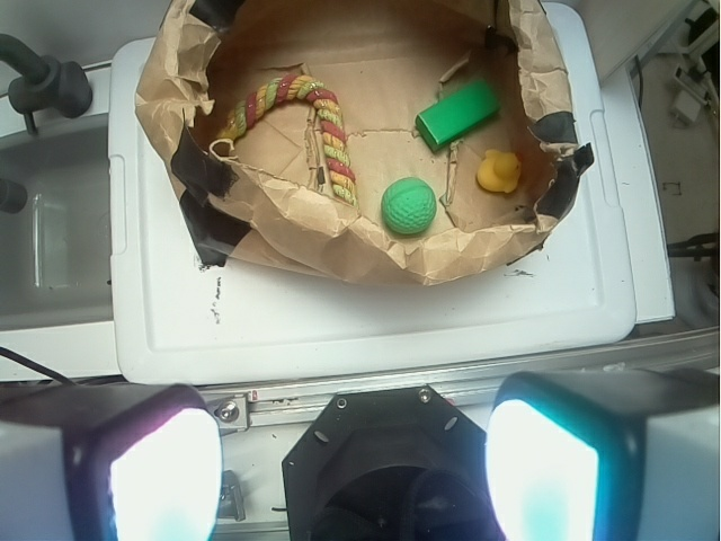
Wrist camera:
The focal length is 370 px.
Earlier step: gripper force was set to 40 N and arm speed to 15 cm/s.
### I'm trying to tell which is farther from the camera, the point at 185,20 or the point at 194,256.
The point at 194,256.

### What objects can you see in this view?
I can see a paper bag holding a twisted rope-like cane, a green block, a green ball and a yellow rubber duck, with a white plastic lid under the bag and a gray sink beside it.

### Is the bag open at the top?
Yes, the bag is open and its contents are visible.

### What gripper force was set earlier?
40 N

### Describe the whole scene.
An open brown paper bag with black tape around its rim sits on a white plastic lid, with a few colorful items inside it. A gray sink with a dark faucet is on the left. Parts of the gripper show along the bottom edge, with bright glowing areas on both sides.

